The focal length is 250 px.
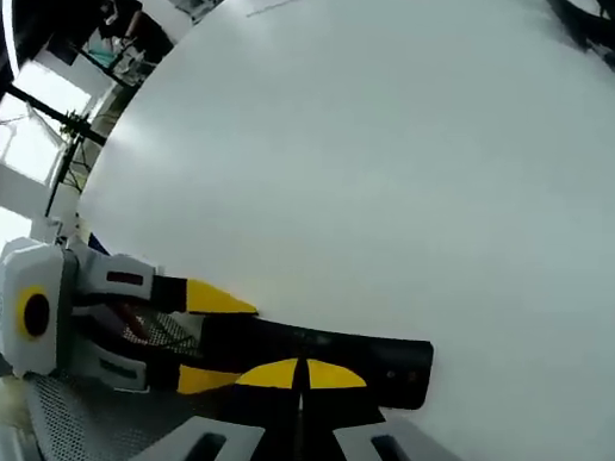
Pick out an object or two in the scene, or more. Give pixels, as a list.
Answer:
- remote [383,361]

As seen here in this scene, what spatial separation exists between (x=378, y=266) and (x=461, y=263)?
0.051 meters

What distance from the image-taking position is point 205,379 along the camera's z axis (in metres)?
0.103

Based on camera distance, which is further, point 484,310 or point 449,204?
point 449,204

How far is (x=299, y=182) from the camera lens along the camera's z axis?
0.617ft

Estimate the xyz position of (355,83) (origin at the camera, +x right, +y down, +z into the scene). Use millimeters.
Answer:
(45, -135, 200)

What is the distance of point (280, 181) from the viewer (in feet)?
0.645

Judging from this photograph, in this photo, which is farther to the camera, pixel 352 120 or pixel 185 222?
pixel 185 222

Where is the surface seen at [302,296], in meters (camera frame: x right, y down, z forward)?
(-0.003, 0.042, 0.158)

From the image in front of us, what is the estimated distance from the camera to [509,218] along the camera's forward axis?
11.6 centimetres

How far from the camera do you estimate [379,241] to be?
0.149m

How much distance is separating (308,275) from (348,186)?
2.62 inches

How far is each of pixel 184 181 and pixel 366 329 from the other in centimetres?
24.2

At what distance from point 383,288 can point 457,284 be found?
0.044 m

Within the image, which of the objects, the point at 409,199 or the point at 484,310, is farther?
the point at 409,199

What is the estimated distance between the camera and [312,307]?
0.499 feet

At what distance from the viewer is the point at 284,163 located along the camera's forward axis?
0.201 metres

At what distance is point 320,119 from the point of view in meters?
0.202
